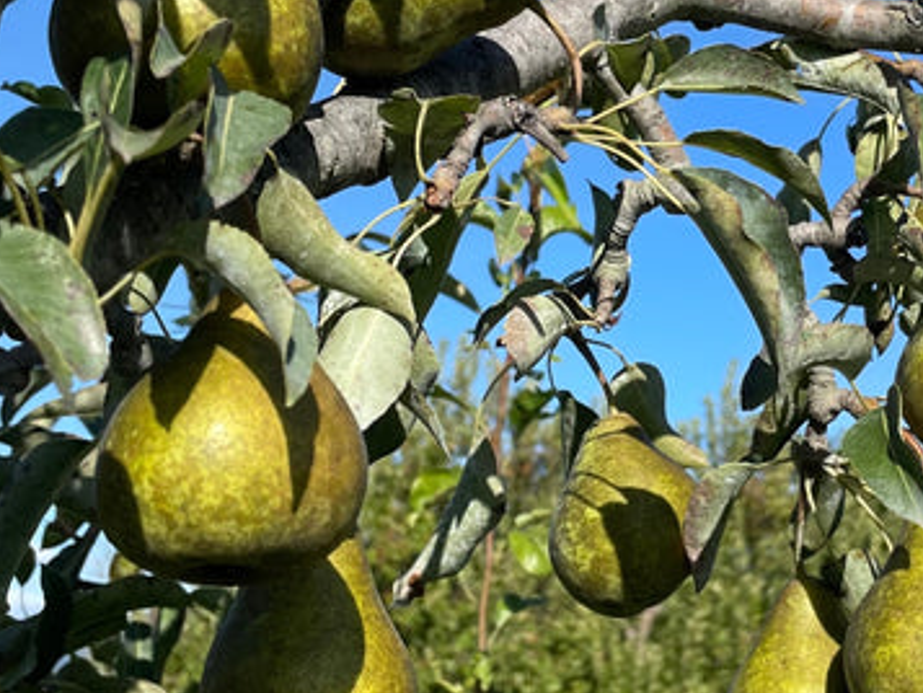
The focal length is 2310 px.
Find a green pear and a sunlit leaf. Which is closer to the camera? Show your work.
Green pear: at (228, 458), depth ≈ 60.5 cm
Sunlit leaf: at (32, 290), depth ≈ 53.8 cm
Depths: 53.8 < 60.5
Closer to the camera: sunlit leaf
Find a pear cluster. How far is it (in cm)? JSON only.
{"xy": [280, 557], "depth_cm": 61.8}
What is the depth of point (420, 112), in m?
0.71
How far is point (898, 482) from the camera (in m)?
0.79
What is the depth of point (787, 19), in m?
0.88
